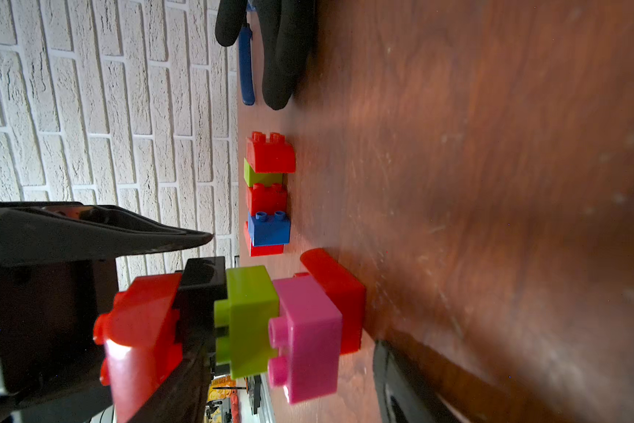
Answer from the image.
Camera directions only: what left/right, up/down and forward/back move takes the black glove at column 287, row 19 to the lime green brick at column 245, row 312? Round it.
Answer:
1 cm left, 13 cm down, 4 cm back.
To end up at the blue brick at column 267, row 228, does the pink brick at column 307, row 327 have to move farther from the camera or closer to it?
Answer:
Farther.
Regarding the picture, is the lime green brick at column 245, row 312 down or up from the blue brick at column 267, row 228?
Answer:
Down.
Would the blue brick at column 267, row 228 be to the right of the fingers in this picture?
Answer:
No.
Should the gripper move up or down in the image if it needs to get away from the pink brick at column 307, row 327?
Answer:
Down.
